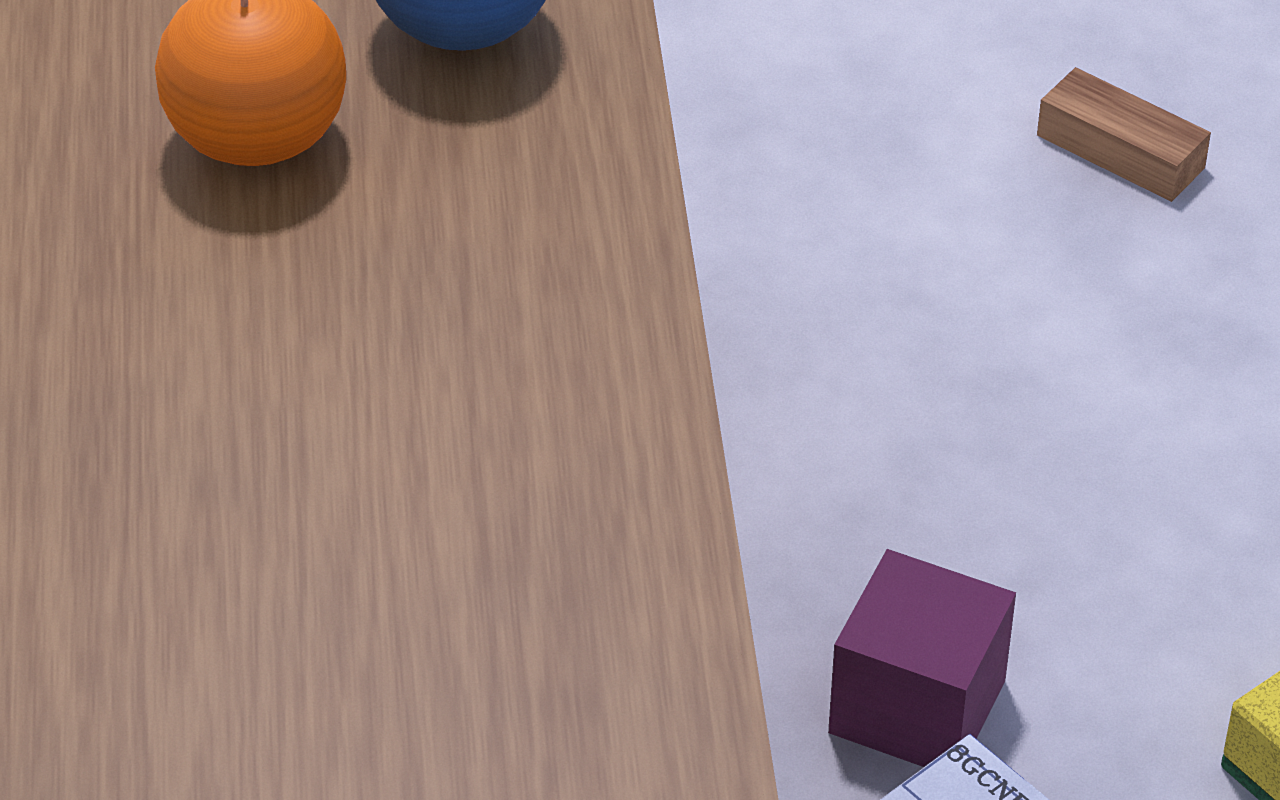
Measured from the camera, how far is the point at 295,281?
3.751 ft

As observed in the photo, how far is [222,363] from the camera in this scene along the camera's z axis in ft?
3.668

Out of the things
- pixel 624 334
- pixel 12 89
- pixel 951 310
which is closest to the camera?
pixel 624 334

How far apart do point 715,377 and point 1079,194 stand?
18.3 cm

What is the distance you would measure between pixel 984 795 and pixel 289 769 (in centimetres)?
27.4

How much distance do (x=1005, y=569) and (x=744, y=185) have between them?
22.8cm

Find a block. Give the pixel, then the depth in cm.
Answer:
(1123, 134), 147.1 cm

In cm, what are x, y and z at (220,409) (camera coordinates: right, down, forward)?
(-12.8, 0.3, 110.4)

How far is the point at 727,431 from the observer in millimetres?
1381

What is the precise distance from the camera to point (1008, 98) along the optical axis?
1.516m

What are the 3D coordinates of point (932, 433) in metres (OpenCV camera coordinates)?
(0.112, 0.013, 1.381)

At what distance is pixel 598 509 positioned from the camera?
1076 mm

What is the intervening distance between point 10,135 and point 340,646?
0.250m

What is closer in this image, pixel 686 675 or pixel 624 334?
pixel 686 675

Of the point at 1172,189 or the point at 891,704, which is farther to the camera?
the point at 1172,189

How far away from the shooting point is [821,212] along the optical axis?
1467 millimetres

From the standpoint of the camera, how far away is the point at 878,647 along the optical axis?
1.243 meters

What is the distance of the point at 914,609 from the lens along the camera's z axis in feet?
4.119
